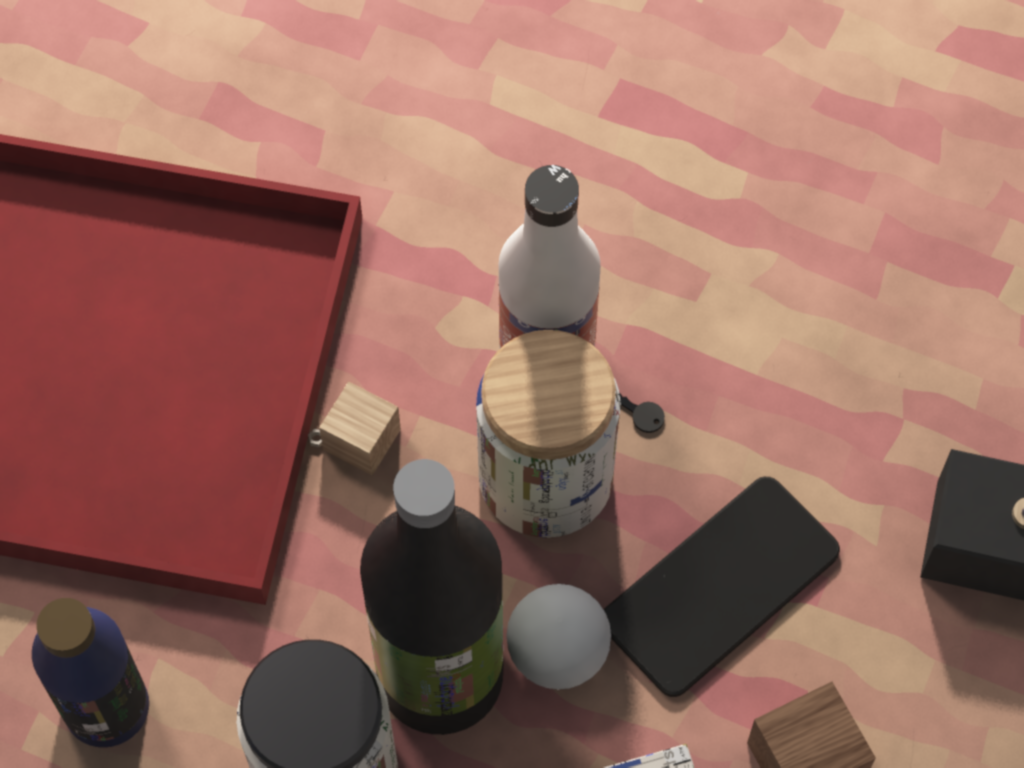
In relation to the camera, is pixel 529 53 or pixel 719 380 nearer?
pixel 719 380

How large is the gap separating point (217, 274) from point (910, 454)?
457mm

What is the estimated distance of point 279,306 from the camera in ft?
5.182

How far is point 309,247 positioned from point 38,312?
0.586ft

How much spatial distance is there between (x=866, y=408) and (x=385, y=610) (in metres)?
0.402

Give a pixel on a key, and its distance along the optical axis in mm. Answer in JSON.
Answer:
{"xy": [644, 414], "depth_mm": 1548}

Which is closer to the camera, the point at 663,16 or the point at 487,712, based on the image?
the point at 487,712

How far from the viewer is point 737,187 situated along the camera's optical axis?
5.311 feet

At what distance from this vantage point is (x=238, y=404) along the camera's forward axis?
5.089 feet

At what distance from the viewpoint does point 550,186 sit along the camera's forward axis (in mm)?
1356

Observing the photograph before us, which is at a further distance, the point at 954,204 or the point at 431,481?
the point at 954,204

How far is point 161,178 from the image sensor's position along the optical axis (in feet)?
5.255

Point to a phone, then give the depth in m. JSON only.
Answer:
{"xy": [720, 585], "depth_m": 1.496}

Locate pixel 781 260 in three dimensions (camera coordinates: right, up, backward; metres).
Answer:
(0.175, 0.080, -1.597)

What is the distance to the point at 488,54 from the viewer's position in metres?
1.661

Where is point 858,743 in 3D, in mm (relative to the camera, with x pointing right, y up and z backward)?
(199, -207, -1413)

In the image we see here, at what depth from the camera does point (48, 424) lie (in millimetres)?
1546

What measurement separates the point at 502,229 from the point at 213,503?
0.263 m

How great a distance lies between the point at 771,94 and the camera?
5.407 feet
